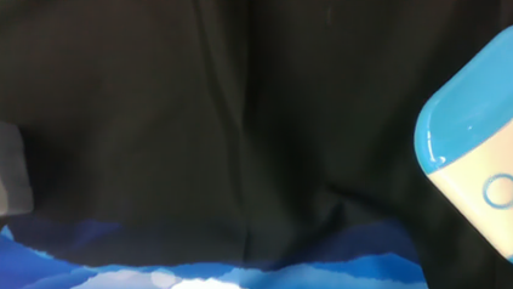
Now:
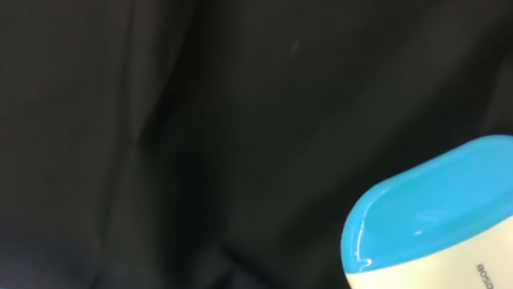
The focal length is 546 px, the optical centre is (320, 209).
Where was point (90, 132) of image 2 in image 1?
[205, 132]
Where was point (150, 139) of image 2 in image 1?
[250, 121]
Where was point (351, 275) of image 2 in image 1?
[431, 174]
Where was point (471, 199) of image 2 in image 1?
[509, 83]
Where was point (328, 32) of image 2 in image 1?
out of view
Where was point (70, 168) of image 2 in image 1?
[201, 162]
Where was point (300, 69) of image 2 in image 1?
[341, 28]
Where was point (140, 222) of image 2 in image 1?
[263, 186]
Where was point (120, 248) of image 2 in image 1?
[256, 208]
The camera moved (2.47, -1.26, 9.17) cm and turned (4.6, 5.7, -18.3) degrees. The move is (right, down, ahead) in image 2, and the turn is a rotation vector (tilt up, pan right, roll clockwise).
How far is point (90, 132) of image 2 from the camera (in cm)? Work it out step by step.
In image 1: (205, 132)
Lens distortion: small
Corrected for the turn = (205, 132) rotated by (-4.6, -5.7, 18.3) degrees = (173, 133)
Parallax in x = 173 − 90 = 83 px
Pixels from centre = 173 − 320 = -147 px
Depth = (focal length × move right − pixels from centre × move ahead) / parallax = (546 × 2.47 − (-147) × 9.17) / 83 = (1348.62 − (-1347.99)) / 83 = 2696.61 / 83 = 32.5 cm
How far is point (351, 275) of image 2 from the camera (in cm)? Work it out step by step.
In image 1: (431, 174)
Lens distortion: small
Corrected for the turn = (431, 174) rotated by (-4.6, -5.7, 18.3) degrees = (375, 245)
Parallax in y = 245 − 275 = -30 px
Pixels from centre = 245 − 209 = 36 px
Depth = (focal length × move down − pixels from centre × move ahead) / parallax = (546 × (-1.26) − 36 × 9.17) / (-30) = (-687.96 − 330.12) / (-30) = -1018.08 / (-30) = 33.9 cm
